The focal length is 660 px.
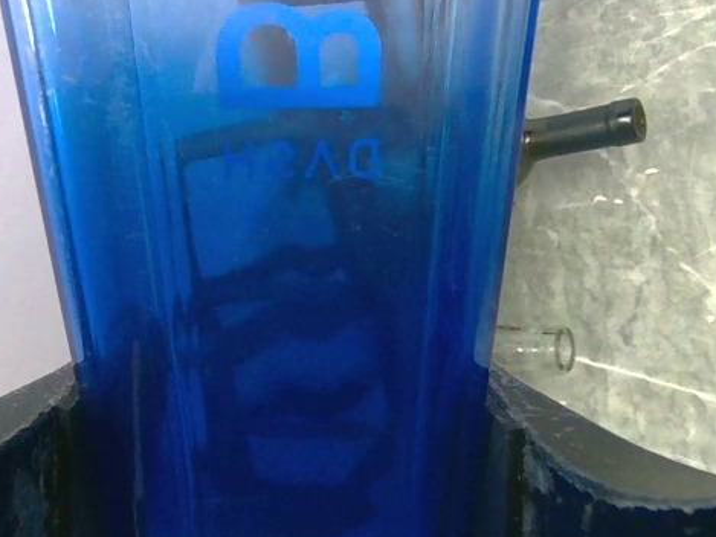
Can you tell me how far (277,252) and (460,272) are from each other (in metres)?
0.024

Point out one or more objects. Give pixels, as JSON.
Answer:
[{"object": "blue glass", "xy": [286, 276]}]

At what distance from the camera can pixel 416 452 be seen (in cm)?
9.6

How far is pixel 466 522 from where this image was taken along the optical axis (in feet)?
0.369

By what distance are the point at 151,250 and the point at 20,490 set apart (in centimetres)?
3.3

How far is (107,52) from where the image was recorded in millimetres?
71

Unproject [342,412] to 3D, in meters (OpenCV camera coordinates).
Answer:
(-0.002, 0.020, 0.091)

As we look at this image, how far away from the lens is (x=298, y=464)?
0.093 m

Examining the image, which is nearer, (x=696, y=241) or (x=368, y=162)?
(x=368, y=162)

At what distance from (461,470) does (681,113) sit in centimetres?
49.0

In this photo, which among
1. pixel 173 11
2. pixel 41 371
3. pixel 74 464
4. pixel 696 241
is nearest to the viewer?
pixel 173 11

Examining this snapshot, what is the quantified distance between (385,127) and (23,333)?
0.544 m

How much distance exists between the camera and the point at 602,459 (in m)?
0.080

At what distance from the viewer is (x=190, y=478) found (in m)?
0.094

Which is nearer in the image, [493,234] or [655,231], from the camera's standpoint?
[493,234]

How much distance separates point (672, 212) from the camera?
474mm

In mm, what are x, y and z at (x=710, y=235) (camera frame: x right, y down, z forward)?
(236, -22, 449)

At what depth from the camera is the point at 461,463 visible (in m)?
0.100
